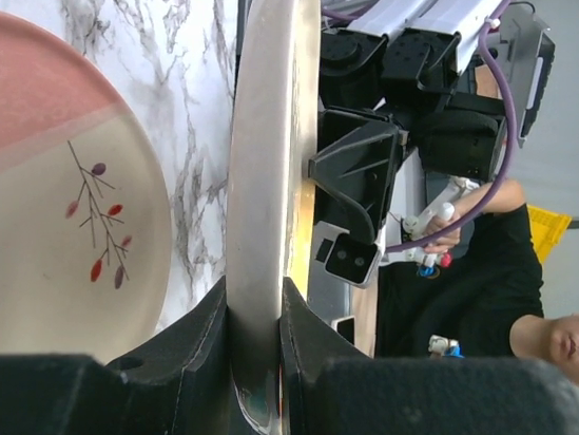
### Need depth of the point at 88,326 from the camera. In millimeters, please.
233 millimeters

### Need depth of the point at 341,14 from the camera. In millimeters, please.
786 millimeters

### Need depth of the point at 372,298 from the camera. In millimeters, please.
1150 millimeters

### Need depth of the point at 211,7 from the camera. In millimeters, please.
411 millimeters

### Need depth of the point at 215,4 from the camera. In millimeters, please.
421 millimeters

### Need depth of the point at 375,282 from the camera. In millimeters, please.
1199 millimeters

